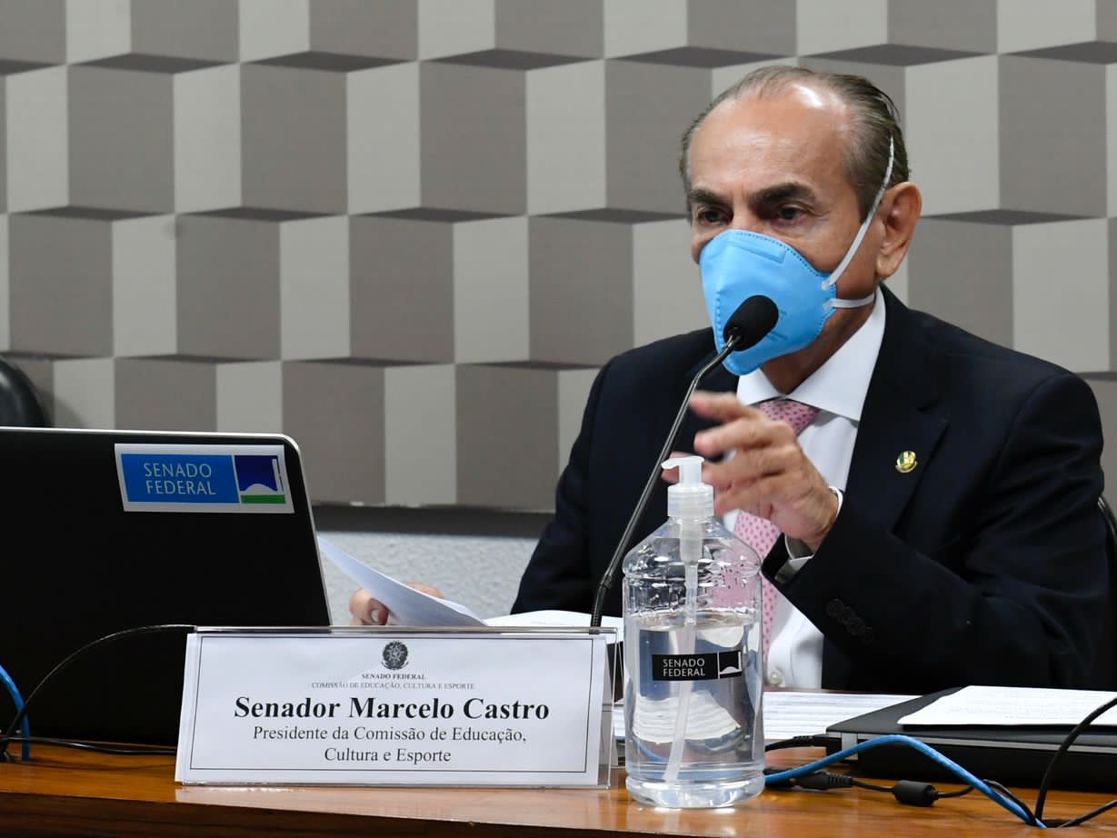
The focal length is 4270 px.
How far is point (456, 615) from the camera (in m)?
2.731
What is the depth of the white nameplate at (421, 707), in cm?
261.4
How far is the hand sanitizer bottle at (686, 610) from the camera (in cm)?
254.9
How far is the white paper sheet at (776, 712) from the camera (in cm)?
284.0
